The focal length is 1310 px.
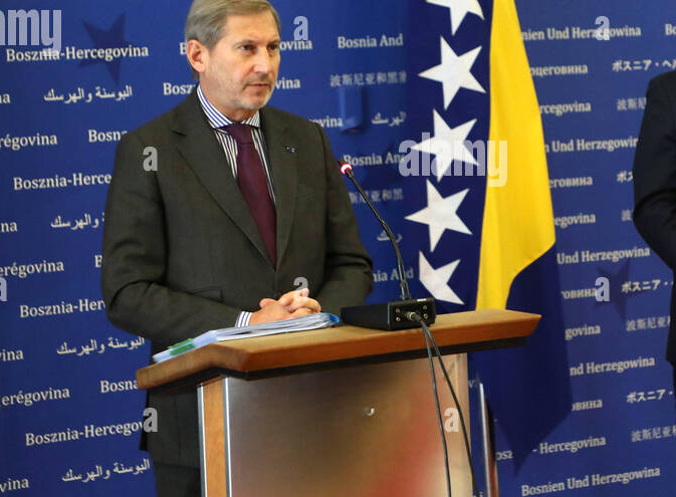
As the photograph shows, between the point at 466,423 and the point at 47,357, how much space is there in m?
1.98

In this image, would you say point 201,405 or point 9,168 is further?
point 9,168

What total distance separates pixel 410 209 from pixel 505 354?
58 cm

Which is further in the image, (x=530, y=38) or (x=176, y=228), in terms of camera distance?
(x=530, y=38)

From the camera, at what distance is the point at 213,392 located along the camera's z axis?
2.52 meters

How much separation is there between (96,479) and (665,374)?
2145mm

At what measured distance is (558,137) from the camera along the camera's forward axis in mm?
4803

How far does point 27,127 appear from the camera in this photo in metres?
4.16

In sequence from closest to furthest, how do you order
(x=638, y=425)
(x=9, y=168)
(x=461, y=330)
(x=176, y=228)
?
1. (x=461, y=330)
2. (x=176, y=228)
3. (x=9, y=168)
4. (x=638, y=425)

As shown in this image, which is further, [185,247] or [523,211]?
[523,211]

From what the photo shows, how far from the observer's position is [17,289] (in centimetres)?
417

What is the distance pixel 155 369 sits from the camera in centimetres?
253

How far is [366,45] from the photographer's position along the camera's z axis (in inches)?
179

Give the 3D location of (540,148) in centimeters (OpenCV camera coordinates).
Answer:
(68, -34, 439)

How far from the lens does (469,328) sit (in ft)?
8.15

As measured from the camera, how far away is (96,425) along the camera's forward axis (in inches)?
169

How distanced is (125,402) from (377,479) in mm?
1876

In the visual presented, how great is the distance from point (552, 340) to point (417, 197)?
0.71 meters

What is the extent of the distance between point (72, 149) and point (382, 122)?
3.44 feet

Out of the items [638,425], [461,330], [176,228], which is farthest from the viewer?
[638,425]

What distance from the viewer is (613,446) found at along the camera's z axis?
194 inches

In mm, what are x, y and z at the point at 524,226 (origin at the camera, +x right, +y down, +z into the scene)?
(625, -73, 4360)

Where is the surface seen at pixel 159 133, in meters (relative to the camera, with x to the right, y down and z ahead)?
(-0.40, -0.26, 2.96)
